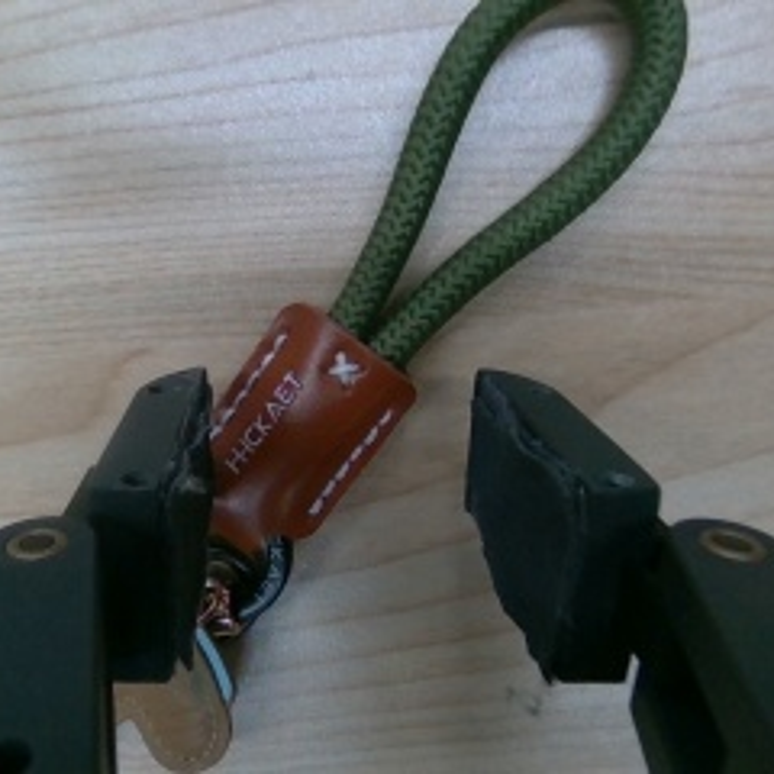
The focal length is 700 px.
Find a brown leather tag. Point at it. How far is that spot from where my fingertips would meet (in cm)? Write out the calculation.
Where the fingertips would meet: at (340, 427), depth: about 11.2 cm
Brown leather tag: at (317, 398), depth: about 10.6 cm
Ahead = object depth - fingertip depth = 10.6 - 11.2 = -0.6 cm
Right of the fingertips: about -0.4 cm
Down from the fingertips: about -0.5 cm
Distance = sqrt(ahead^2 + right^2 + down^2) = sqrt((-0.6)^2 + (-0.4)^2 + (-0.5)^2) = 0.9 cm
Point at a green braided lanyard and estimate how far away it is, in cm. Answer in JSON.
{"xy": [575, 185], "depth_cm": 10.1}
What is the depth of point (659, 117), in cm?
9.9
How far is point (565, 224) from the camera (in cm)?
10.3
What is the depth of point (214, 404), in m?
0.120
